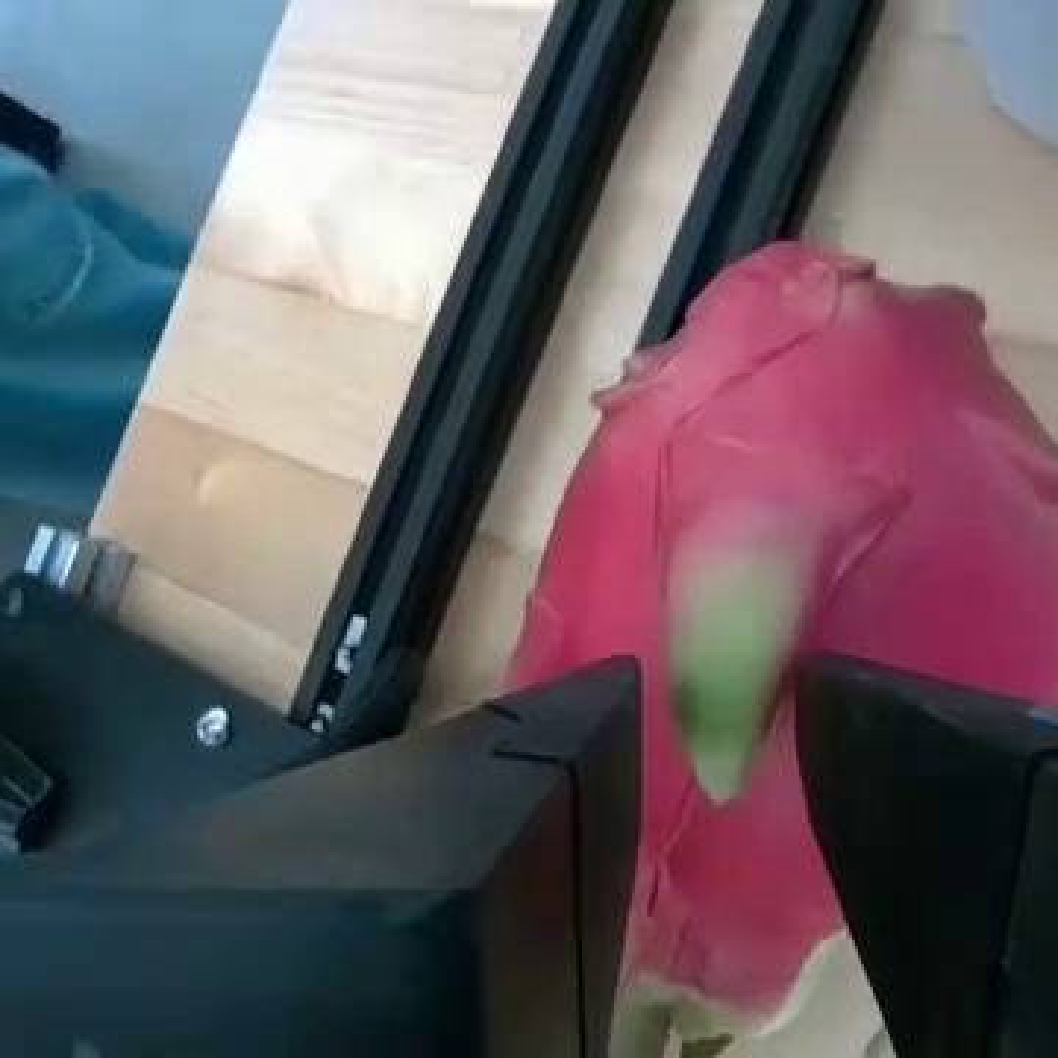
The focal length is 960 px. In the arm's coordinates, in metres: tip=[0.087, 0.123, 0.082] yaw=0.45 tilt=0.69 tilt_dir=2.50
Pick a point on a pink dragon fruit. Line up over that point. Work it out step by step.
Pink dragon fruit: pixel (889, 559)
Spot straight below the gripper: (709, 706)
Gap right in the picture ≈ 0.020 m
Gap up in the picture ≈ 0.018 m
Picture right, in the arm's axes = (cos(yaw), sin(yaw)) = (cos(0.45), sin(0.45)) = (0.900, 0.435)
Picture up, in the arm's axes = (-sin(yaw), cos(yaw)) = (-0.435, 0.900)
Move = gap right × picture right + gap up × picture up = 0.020 × (0.900, 0.435) + 0.018 × (-0.435, 0.900) = (0.010, 0.025) m
Goal = tip + move = (0.087, 0.123) + (0.010, 0.025) = (0.097, 0.148) m
Length of the move = √(0.010² + 0.025²) = 0.027 m
Lined up to begin with (within 0.02 m)? 0.027 ≥ 0.02, so no
